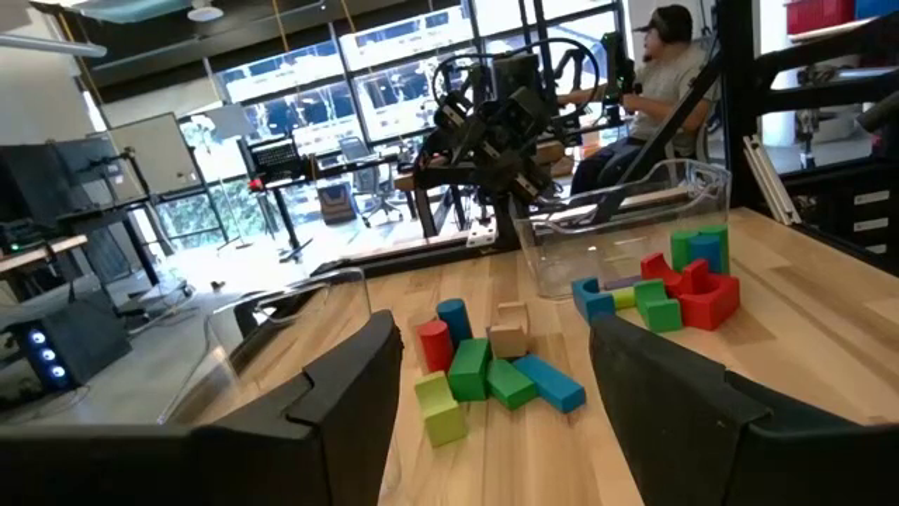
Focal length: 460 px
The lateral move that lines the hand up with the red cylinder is 32 millimeters left.
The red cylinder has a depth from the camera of 429 millimeters.
